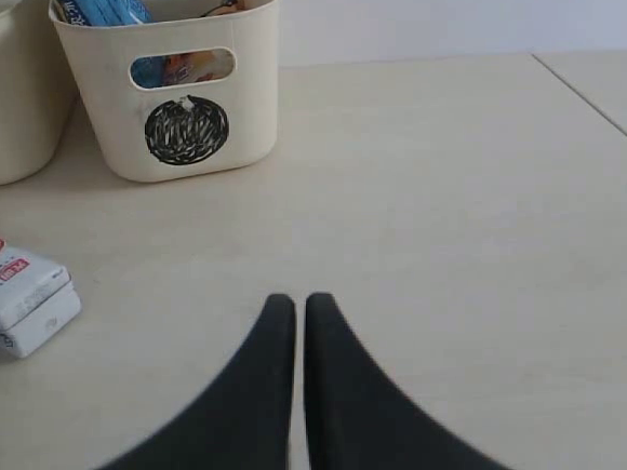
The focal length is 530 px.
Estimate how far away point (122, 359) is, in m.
0.323
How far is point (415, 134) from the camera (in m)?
0.529
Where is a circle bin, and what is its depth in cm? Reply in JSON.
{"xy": [221, 121], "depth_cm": 44.2}
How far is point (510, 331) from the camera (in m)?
0.334
